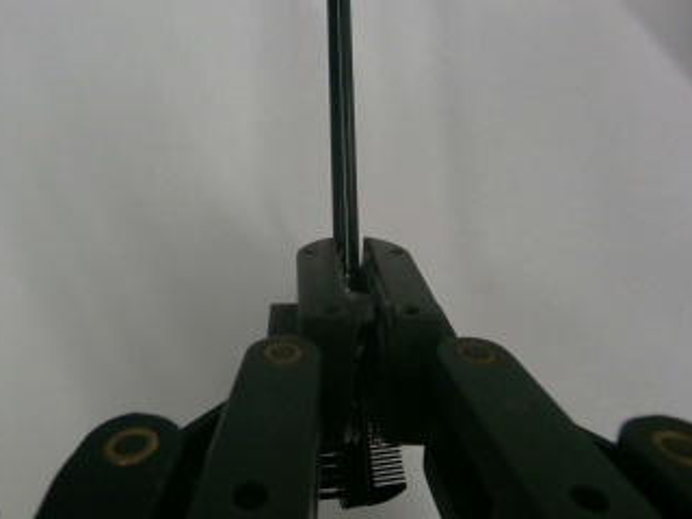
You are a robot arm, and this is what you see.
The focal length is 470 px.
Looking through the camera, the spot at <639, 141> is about 16.4 centimeters away.
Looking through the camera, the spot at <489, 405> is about 6.2 centimeters away.
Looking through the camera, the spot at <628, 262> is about 15.9 centimeters away.
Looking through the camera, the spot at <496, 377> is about 6.8 centimeters away.
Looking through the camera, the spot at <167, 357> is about 16.1 centimeters away.
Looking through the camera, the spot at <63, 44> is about 17.7 centimeters away.
